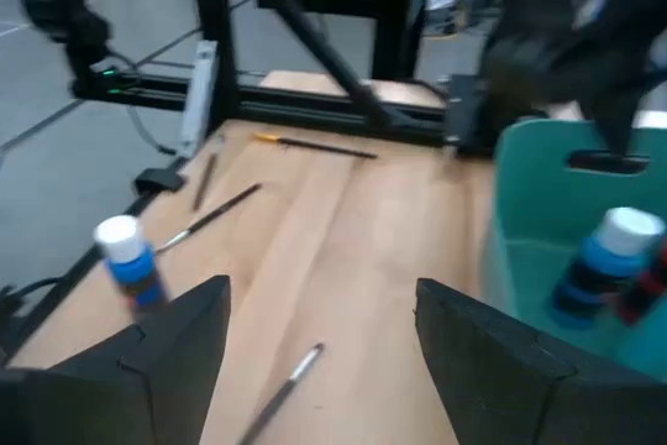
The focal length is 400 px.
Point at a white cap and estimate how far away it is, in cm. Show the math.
Location: (630, 228)
Edges: (618, 255), (640, 211)
Apparent span = √((640 − 618)² + (255 − 211)²) = 49 px
True span ≈ 3.3 cm
Depth = focal length × true span / apparent span = 400 × 3.3 / 49 = 26.9 cm
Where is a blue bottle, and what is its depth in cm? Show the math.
Location: (608, 263)
Edges: (559, 323), (645, 213)
Apparent span = √((645 − 559)² + (323 − 213)²) = 140 px
True span ≈ 10.0 cm
Depth = focal length × true span / apparent span = 400 × 10.0 / 140 = 28.6 cm
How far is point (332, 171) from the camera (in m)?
0.478
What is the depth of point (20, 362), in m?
0.305
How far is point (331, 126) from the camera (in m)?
0.539
